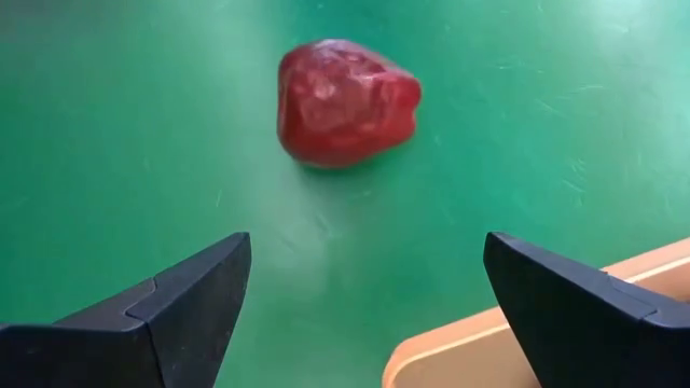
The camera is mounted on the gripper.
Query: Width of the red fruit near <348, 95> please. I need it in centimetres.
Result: 8.0cm
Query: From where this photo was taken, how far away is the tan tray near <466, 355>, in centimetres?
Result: 21.7cm
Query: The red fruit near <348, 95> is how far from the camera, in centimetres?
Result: 18.5cm
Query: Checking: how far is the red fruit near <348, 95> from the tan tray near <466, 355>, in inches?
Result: 6.8in
